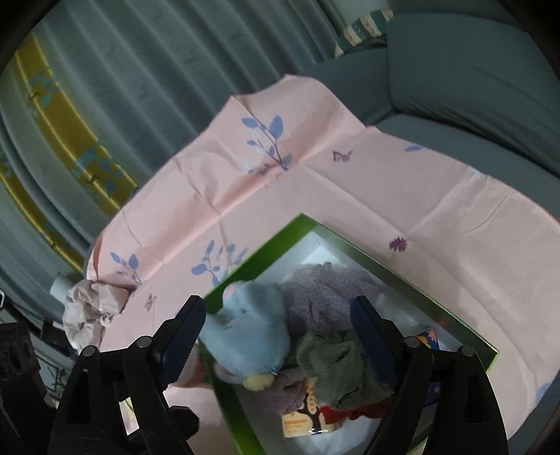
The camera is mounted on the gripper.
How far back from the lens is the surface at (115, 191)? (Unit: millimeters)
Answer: 811 millimeters.
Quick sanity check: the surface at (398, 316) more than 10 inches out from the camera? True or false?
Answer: False.
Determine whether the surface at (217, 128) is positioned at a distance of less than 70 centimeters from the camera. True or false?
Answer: True.
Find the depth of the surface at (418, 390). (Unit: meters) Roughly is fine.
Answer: 0.04 meters.
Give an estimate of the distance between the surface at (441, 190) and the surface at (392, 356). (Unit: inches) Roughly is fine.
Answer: 13 inches.
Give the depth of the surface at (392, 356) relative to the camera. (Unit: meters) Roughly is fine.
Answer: 0.06 meters.
